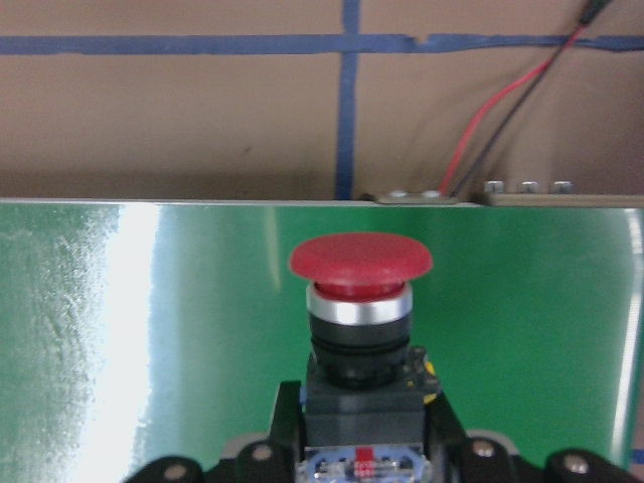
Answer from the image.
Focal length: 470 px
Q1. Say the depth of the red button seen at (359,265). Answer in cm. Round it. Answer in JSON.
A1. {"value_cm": 13}

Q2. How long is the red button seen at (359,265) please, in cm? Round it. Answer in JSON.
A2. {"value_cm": 4}

